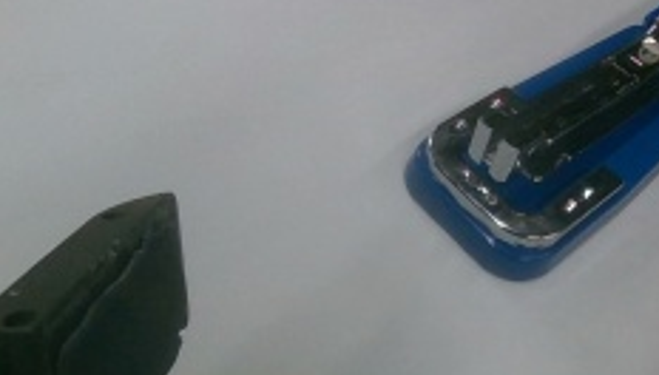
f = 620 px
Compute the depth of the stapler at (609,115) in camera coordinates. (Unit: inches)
7.7 inches
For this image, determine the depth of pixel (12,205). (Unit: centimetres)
19.6 centimetres
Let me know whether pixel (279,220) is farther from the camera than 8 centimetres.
yes
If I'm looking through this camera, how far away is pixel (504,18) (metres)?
0.262 metres
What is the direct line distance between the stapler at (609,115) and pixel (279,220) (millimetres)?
112 millimetres
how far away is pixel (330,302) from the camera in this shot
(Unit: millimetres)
180 millimetres
